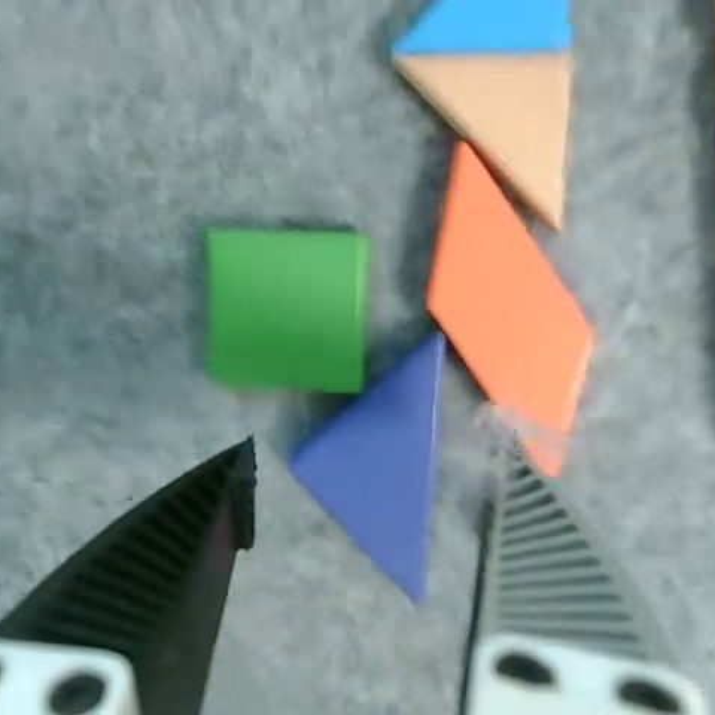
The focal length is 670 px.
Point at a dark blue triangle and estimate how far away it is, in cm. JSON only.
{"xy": [383, 461], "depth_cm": 15.4}
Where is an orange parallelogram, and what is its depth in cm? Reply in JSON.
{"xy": [510, 316], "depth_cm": 14.4}
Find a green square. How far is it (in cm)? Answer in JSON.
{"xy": [286, 309], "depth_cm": 15.0}
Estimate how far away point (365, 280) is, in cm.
15.5
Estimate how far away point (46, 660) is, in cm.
7.5
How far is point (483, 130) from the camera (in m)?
0.136
